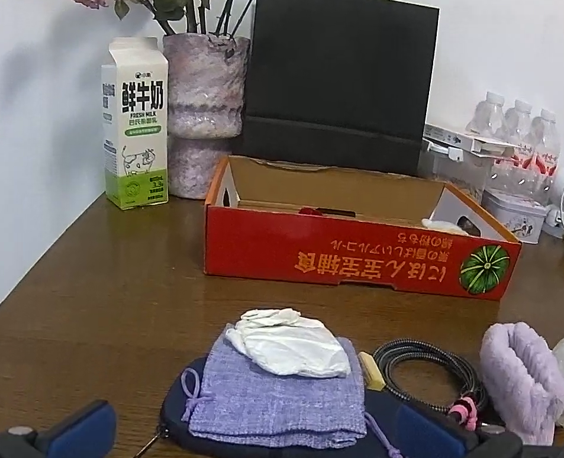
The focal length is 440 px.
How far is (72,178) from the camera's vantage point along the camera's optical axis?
2.404 ft

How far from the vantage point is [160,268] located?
0.430 m

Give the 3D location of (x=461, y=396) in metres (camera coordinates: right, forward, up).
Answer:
(0.128, 0.275, -0.113)

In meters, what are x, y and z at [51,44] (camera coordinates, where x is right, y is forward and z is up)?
(-0.387, 0.643, 0.336)

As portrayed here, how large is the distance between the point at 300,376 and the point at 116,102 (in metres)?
0.434

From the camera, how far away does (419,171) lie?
2.121 feet

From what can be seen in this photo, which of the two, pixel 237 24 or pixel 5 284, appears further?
pixel 5 284

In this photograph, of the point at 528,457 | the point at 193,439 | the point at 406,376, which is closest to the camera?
the point at 528,457

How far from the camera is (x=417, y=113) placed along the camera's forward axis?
599 mm

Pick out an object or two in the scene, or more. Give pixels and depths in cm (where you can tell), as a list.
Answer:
- black paper bag [340,78]: 59.3 cm
- open red cardboard box [354,255]: 41.9 cm
- milk carton [136,126]: 54.9 cm
- fluffy purple band [524,380]
- lilac drawstring pouch [277,399]: 22.4 cm
- coiled black cable [425,374]

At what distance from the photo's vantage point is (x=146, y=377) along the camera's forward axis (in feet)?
0.921

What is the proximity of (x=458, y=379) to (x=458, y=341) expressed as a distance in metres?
0.060

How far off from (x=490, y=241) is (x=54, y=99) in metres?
0.702

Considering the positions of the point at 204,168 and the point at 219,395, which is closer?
the point at 219,395

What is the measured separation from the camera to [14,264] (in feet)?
2.579

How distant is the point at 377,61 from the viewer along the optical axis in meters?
0.581

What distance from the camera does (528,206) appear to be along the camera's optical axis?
64.2cm
